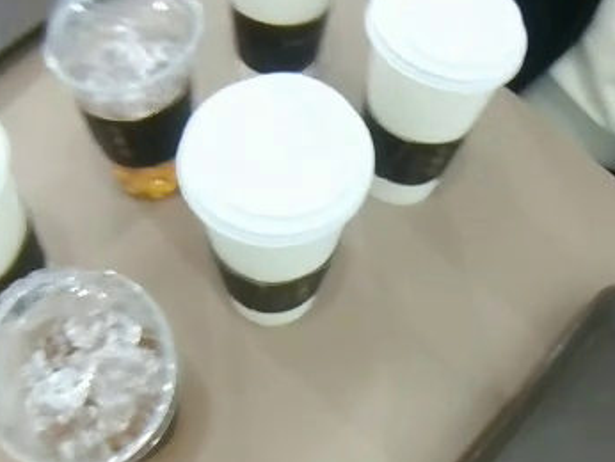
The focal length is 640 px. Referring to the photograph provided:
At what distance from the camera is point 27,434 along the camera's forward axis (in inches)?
9.16

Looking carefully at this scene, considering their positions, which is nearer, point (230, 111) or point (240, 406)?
point (230, 111)

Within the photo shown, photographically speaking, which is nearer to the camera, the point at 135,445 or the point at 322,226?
the point at 135,445

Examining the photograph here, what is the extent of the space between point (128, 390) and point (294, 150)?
0.409 feet

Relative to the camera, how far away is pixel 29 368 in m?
0.242

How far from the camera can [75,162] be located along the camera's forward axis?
1.549ft

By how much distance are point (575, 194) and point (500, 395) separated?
0.601 feet

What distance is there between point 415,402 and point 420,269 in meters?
0.096

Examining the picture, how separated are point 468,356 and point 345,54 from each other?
273 mm

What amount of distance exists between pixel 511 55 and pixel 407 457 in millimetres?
252

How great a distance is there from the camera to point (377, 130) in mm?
404

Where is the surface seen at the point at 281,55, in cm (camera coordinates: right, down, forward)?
(-2.1, -12.8, 46.1)

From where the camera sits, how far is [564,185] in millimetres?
491

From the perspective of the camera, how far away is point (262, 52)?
0.458 m

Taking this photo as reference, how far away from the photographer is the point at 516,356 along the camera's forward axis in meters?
0.423

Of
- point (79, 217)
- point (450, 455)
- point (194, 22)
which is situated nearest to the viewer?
point (194, 22)

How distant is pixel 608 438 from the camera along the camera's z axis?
39.6 cm

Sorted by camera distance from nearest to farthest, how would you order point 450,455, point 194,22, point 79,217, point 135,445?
1. point 135,445
2. point 194,22
3. point 450,455
4. point 79,217

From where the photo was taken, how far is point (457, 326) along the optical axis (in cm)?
43.1

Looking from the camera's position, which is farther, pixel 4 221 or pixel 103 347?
pixel 4 221

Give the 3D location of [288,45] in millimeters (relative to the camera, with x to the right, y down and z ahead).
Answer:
(-15, -133, 451)

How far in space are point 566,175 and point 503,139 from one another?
0.193 feet

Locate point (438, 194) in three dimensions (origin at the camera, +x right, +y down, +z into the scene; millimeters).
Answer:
(97, -28, 477)
